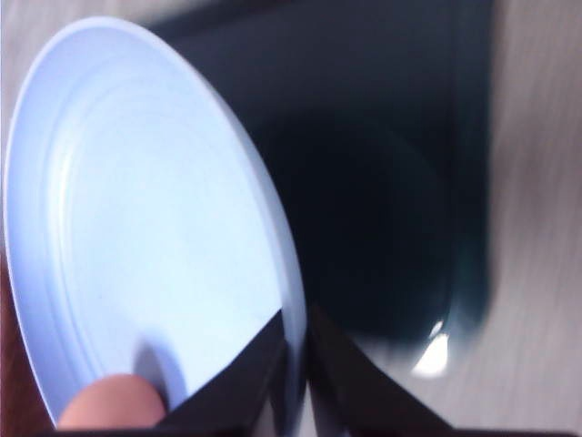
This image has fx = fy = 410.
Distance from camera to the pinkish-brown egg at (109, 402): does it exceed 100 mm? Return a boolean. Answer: true
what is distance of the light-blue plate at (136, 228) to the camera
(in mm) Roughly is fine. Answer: 179
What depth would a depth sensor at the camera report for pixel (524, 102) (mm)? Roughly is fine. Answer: 143
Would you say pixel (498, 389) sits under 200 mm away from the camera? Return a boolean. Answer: true
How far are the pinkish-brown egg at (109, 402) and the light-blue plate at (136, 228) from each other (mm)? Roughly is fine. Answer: 71
